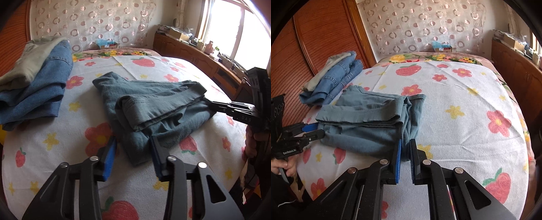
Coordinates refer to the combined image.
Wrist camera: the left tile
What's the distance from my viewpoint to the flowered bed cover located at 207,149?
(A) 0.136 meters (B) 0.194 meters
(A)
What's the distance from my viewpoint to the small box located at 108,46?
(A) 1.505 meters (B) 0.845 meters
(A)
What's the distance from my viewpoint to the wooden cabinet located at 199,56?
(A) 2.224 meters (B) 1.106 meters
(B)
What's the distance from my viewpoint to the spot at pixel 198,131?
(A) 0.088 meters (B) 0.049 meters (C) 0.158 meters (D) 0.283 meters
(C)
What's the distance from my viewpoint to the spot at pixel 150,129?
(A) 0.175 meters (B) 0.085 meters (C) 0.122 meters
(C)
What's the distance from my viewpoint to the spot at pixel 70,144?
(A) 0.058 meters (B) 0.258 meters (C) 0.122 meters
(C)
